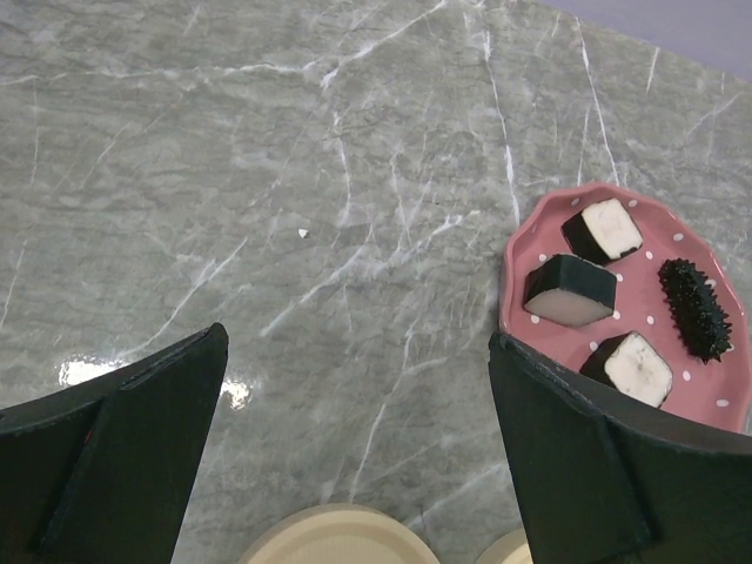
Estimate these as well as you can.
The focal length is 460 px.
the food at x=602, y=234 width: 0.046 m.
dist the pink dotted plate at x=711, y=394 to the food at x=602, y=234: 0.135 m.
